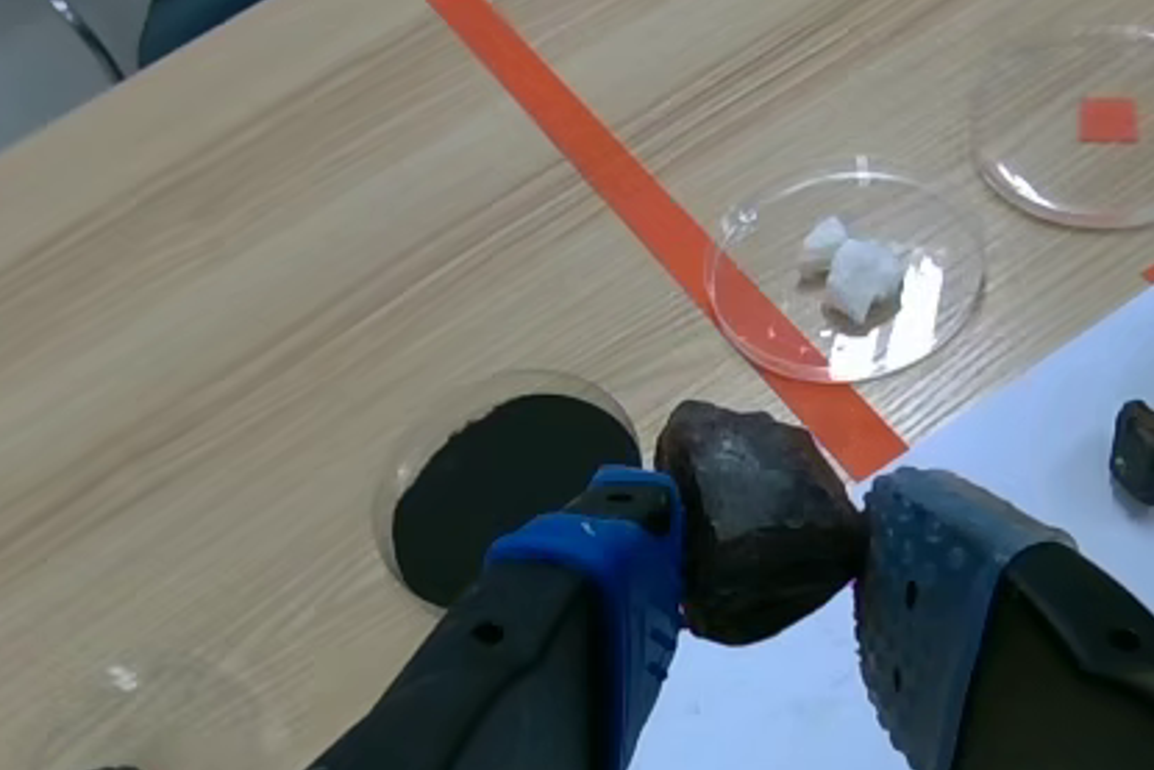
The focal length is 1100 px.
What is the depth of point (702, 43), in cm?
44.1
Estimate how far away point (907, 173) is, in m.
0.387
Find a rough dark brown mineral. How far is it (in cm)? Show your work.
Location: (777, 535)
Opposite edges: (743, 414), (786, 627)
Size in pixels = sqrt((786 - 743)**2 + (627 - 414)**2) = 217 px
True size ~ 2.9 cm
Depth = focal length * true size / size in pixels = 1100 * 2.9 / 217 = 14.7 cm
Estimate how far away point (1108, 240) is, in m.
0.357
